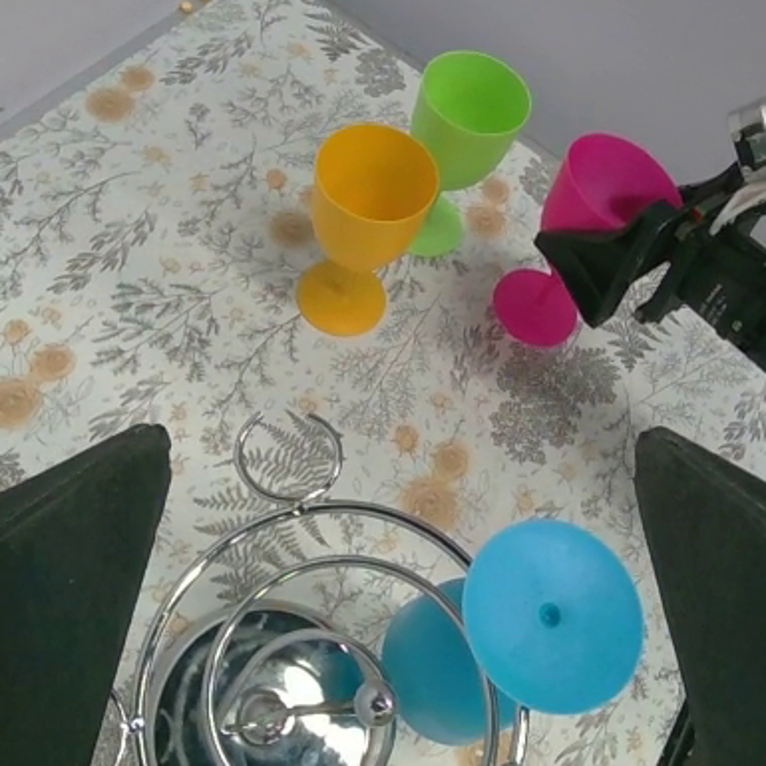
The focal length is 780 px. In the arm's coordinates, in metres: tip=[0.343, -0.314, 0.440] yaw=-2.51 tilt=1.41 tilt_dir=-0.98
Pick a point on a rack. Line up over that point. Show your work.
Rack: pixel (273, 651)
Where the gripper would land: (246, 686)
Error right in the picture ≈ 0.015 m
Error up in the picture ≈ 0.022 m
Picture right, in the arm's axes = (cos(yaw), sin(yaw)) = (cos(-2.51), sin(-2.51)) = (-0.807, -0.590)
Picture up, in the arm's axes = (-sin(yaw), cos(yaw)) = (0.590, -0.807)
Move = error right · picture right + error up · picture up = 0.015 · (-0.807, -0.590) + 0.022 · (0.590, -0.807) = (0.001, -0.027) m
Goal = tip + move = (0.343, -0.314) + (0.001, -0.027) = (0.344, -0.341) m
Length of the move = √(0.001² + (-0.027)²) = 0.027 m
Lined up before moving (within 0.02 m)? 0.027 ≥ 0.02, so no
